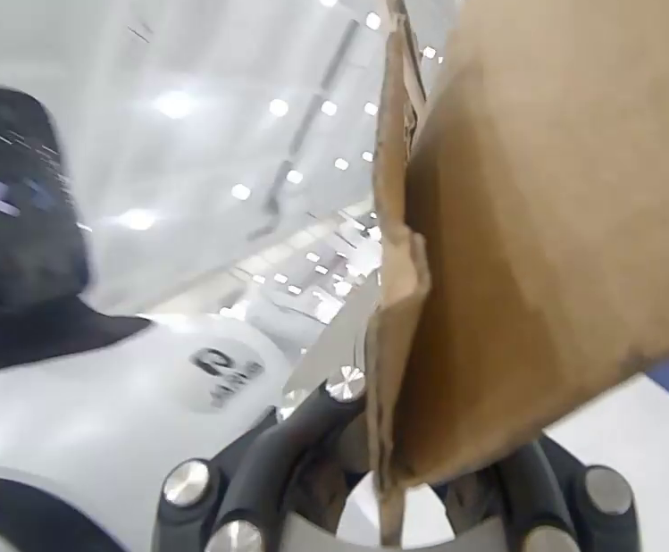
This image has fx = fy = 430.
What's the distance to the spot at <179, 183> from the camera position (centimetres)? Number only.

462

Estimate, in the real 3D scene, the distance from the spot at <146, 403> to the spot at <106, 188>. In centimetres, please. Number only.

425

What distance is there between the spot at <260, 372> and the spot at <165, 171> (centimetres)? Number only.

443

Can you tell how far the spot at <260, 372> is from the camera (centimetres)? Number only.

41

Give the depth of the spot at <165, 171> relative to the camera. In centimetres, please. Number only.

439

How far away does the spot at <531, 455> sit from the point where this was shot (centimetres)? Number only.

7

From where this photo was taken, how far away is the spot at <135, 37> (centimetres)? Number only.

341

